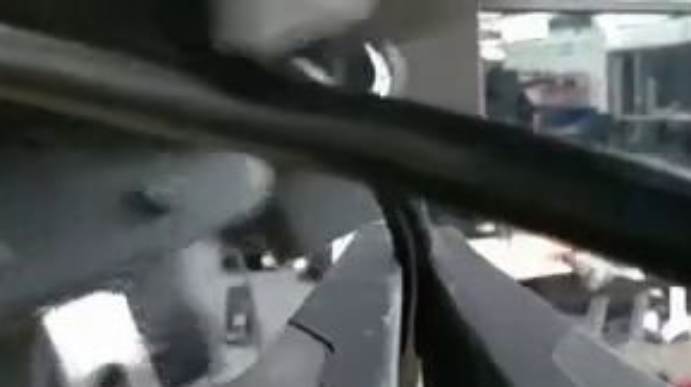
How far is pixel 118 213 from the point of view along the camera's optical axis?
9.7 centimetres

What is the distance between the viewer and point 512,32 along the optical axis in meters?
3.893

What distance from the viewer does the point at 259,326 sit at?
3.356ft

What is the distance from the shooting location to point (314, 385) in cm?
6.4

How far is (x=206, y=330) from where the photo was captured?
12.1 cm

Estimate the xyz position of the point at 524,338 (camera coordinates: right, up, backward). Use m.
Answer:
(0.017, -0.013, -0.073)

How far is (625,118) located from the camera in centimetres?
407.1

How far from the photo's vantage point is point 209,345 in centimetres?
12.0

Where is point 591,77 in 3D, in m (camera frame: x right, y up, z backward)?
(1.288, 0.612, -4.009)

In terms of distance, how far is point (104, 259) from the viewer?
0.318 feet

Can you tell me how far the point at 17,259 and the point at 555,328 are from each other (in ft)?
0.200

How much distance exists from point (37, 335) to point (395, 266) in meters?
0.050

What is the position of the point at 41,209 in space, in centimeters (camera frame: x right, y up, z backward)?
(-3.6, -0.2, -9.2)

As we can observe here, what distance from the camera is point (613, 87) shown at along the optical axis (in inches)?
158.85
